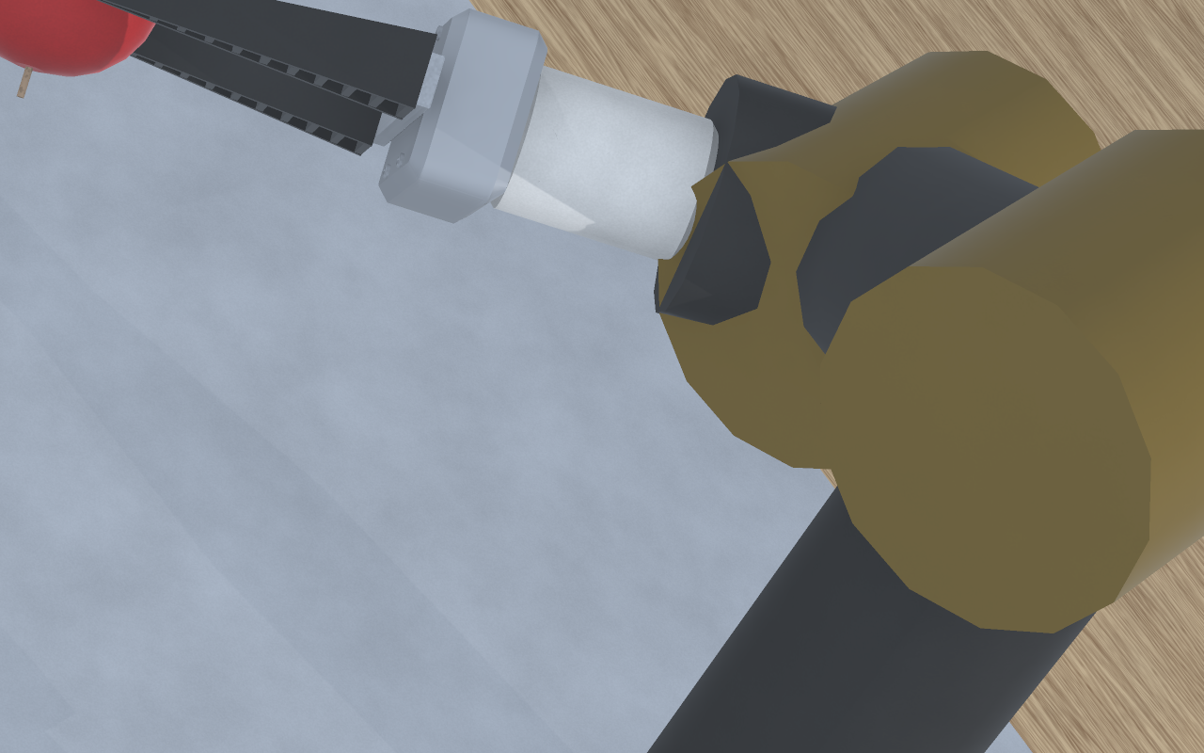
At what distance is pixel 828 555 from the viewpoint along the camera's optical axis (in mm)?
1349

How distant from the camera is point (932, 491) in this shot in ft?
4.208

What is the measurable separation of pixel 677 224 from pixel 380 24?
12.8cm

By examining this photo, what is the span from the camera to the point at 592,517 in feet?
6.143

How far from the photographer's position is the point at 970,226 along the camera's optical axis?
1357mm

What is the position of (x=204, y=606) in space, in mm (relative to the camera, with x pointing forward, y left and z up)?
(1745, 151, -87)

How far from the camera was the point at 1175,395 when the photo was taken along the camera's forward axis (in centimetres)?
124.4

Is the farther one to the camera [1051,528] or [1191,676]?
[1191,676]

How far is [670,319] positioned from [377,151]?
416 millimetres

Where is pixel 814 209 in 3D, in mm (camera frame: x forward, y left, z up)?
(1490, -69, 54)

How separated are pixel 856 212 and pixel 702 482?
0.465 meters

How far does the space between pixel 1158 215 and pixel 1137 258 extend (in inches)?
1.02

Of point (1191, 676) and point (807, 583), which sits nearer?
point (807, 583)

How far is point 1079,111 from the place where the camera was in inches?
140.11

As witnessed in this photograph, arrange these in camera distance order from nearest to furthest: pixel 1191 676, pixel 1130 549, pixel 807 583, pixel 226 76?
pixel 1130 549 < pixel 807 583 < pixel 226 76 < pixel 1191 676

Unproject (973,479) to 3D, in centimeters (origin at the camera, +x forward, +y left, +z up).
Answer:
(127.2, -10.2, -2.8)

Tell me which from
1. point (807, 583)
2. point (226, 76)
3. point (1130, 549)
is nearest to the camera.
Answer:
point (1130, 549)

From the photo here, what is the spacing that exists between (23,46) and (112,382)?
0.318m

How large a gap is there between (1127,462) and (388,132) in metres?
0.391

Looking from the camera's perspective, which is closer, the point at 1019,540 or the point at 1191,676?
the point at 1019,540

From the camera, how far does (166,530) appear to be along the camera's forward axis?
1.758m

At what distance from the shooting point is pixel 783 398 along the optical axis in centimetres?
152.8

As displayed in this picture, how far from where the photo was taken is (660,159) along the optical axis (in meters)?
1.518
